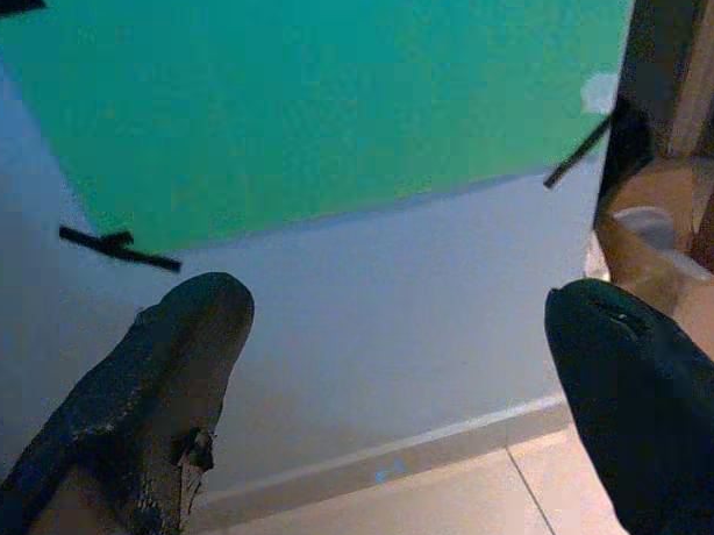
Q: the depth at the spot at (637, 280)? In millimeters, please.
A: It's 877 millimeters away.
Q: Find the distance between the spot at (679, 482) and the camera. In millimeters, please.
A: Roughly 63 millimeters from the viewpoint.
Q: Please estimate how far the spot at (657, 397) lies from the spot at (251, 12). In millimeters, please.
A: 429 millimeters
Q: Camera distance of the spot at (251, 12)? In millimeters, please.
A: 400 millimeters.
Q: What's the depth to the spot at (657, 397)? In millimeters, please.
A: About 66 millimeters.
Q: From the camera, how far is the spot at (61, 85)? In millimeters, please.
A: 402 millimeters or so.
Q: The spot at (228, 513) is further than the spot at (176, 152) by how much? In millimeters, please.
A: By about 381 millimeters.
